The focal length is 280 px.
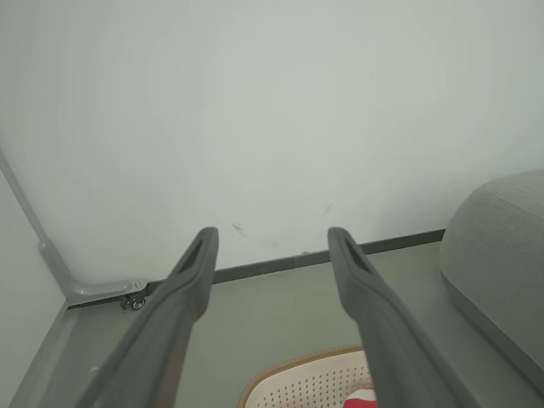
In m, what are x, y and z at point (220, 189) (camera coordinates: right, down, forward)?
(-0.140, -0.039, 0.762)

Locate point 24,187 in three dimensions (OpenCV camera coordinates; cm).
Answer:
(-62.2, -4.3, 68.3)

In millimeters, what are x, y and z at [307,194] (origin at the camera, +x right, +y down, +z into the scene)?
(105, -29, 807)

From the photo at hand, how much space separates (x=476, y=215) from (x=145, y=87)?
2.539 feet

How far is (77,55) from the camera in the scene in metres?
0.596

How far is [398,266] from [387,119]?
46.3cm

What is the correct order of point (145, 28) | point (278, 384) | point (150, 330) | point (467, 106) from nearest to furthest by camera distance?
point (150, 330), point (278, 384), point (145, 28), point (467, 106)

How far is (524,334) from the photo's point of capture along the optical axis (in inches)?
17.88

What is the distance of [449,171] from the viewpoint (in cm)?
84.7

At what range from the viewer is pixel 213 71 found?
25.29 inches

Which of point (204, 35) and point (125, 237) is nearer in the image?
point (204, 35)

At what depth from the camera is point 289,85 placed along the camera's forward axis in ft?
2.215

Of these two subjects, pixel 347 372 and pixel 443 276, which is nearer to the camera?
pixel 347 372

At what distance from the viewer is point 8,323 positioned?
21.63 inches

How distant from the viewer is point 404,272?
847 mm

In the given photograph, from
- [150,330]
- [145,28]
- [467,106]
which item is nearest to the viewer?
[150,330]

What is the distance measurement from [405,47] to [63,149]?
0.866 metres

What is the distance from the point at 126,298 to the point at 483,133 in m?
1.169

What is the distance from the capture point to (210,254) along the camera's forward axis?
3.75 inches

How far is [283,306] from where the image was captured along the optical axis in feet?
2.519

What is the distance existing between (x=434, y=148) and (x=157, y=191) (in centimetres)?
79.7

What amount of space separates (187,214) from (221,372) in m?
0.411

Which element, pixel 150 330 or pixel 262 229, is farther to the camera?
pixel 262 229
